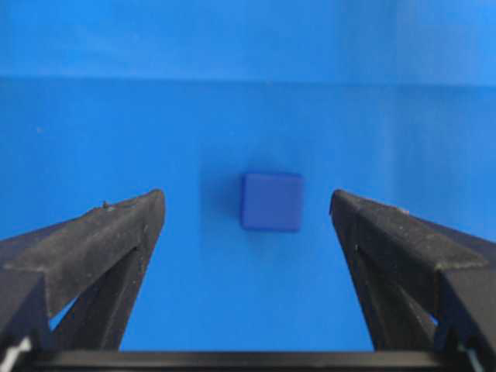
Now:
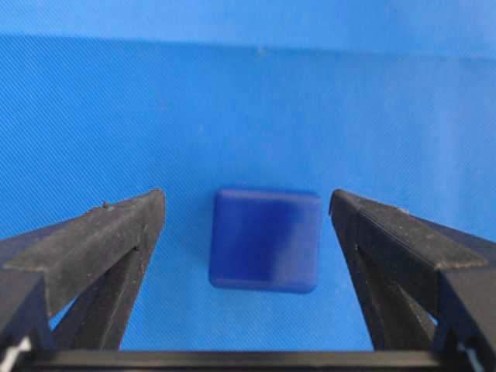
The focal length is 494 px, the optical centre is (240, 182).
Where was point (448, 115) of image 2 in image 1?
[387, 126]
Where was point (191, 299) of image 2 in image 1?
[226, 243]
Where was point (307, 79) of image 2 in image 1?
[296, 105]
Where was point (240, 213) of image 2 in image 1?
[256, 192]
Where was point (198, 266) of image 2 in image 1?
[229, 223]
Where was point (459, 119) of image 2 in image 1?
[394, 128]
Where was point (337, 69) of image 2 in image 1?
[316, 98]
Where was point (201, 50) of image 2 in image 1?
[229, 88]
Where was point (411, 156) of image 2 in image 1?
[363, 152]
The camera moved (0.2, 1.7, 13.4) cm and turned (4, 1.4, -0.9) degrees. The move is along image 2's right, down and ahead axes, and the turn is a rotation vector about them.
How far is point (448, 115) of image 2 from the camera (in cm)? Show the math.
In image 1: (387, 126)
Lens distortion: small
Corrected for the turn = (387, 126) rotated by (-4, -1.4, 0.9) degrees = (374, 163)
Parallax in x = 374 - 448 = -74 px
Pixels from centre = 374 - 240 = 134 px
Depth = (focal length * move right - pixels from centre * move ahead) / parallax = (494 * 0.2 - 134 * 13.4) / (-74) = (98.8 - 1795.6) / (-74) = -1696.8 / (-74) = 22.9 cm
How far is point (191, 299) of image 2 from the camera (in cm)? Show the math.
In image 1: (226, 243)
Lens distortion: small
Corrected for the turn = (226, 243) rotated by (-4, -1.4, 0.9) degrees = (212, 278)
Parallax in x = 212 - 191 = 21 px
Pixels from centre = 212 - 240 = -28 px
Depth = (focal length * move right - pixels from centre * move ahead) / parallax = (494 * 0.2 - (-28) * 13.4) / 21 = (98.8 - (-375.2)) / 21 = 474 / 21 = 22.6 cm
